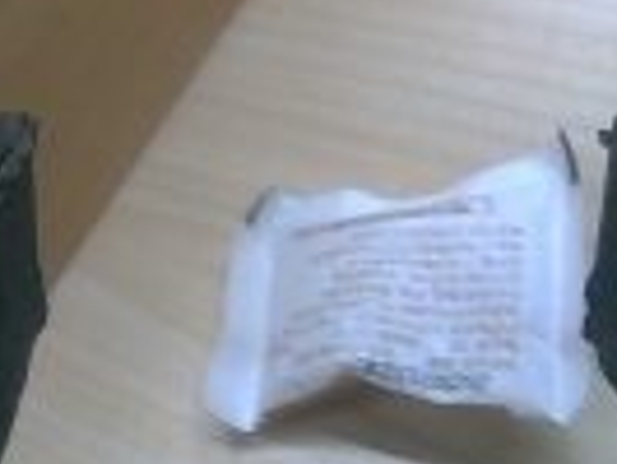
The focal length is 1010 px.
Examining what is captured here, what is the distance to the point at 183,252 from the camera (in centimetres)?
19.3

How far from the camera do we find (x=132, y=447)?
172mm

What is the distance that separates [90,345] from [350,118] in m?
0.069

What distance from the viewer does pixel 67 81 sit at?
176 millimetres

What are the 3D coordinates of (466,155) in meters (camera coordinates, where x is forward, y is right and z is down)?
(0.198, 0.030, -0.015)

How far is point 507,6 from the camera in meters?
0.219

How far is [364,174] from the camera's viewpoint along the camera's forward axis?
7.83 inches

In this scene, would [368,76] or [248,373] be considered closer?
[248,373]

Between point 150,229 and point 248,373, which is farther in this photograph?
point 150,229

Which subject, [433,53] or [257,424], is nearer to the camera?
[257,424]

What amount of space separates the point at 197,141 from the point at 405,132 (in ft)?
0.140

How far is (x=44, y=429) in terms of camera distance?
17.6 cm

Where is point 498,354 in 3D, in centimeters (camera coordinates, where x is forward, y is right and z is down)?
(15.6, 2.8, 1.8)

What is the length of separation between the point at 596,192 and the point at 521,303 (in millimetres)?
42

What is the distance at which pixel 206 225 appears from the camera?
19.6 centimetres

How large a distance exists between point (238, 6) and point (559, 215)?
0.097 meters

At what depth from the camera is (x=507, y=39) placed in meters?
0.214

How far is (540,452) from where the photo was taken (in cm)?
16.5

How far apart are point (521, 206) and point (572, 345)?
2.5cm

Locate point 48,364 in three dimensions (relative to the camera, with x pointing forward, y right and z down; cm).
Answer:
(18.3, -4.7, 2.4)
